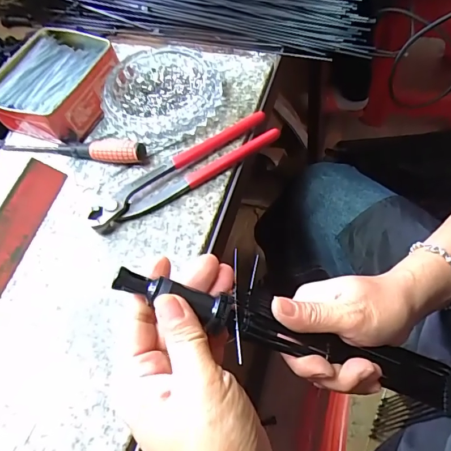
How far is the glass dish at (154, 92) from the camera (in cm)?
42.4
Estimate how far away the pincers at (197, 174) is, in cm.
38.4
